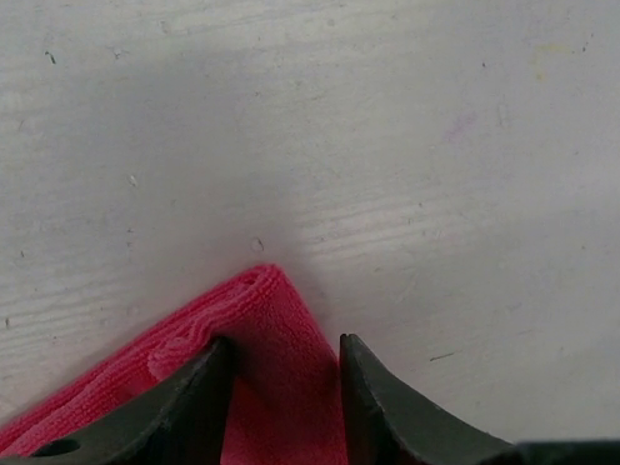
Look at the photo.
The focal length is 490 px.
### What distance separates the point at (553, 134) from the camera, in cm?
16.5

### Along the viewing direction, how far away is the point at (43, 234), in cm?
14.0

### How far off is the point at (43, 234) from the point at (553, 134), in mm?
164

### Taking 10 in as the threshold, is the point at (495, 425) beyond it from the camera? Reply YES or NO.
NO

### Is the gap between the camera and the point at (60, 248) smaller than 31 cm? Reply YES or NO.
YES

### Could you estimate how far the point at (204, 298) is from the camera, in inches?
6.0

